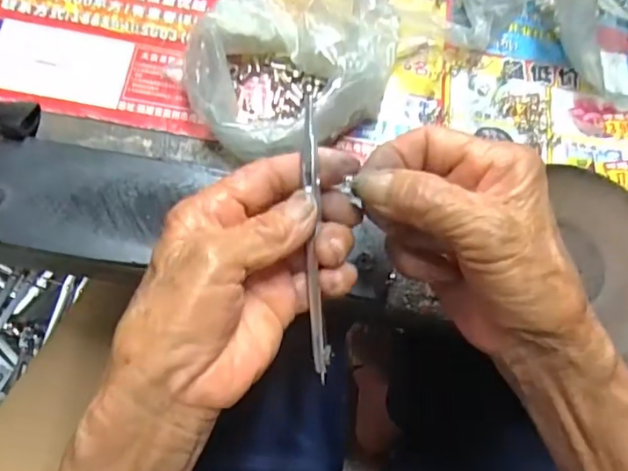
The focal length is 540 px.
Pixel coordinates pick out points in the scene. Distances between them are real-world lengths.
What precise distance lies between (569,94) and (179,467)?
321mm

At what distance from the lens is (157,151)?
12.02 inches

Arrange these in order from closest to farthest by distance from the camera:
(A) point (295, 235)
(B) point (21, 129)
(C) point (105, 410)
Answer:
1. (C) point (105, 410)
2. (A) point (295, 235)
3. (B) point (21, 129)

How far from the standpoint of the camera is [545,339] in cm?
20.8

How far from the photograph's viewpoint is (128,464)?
0.621ft

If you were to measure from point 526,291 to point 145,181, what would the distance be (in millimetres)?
195

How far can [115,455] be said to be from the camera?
18.6 centimetres

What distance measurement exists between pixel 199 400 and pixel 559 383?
14.3 cm

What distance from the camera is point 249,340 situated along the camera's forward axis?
0.684 ft

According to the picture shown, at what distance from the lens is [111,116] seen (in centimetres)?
30.7

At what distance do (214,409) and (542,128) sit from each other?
0.863ft

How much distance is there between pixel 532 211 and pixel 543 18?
0.22 m

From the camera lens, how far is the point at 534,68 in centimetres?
35.7

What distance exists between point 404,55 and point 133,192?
19.0 centimetres

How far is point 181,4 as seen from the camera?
33.7cm

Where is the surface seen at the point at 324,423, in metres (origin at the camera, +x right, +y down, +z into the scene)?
(0.007, 0.127, 0.363)

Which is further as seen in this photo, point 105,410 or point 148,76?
point 148,76

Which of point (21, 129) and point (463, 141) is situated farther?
point (21, 129)

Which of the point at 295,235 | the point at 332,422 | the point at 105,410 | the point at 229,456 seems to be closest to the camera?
the point at 105,410

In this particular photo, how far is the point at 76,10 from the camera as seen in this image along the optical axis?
327mm

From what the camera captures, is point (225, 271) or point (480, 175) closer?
point (225, 271)

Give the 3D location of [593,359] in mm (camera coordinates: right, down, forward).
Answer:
(108, 48, 208)

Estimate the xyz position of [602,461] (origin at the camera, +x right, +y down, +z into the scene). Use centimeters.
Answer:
(11.9, 9.4, 22.3)
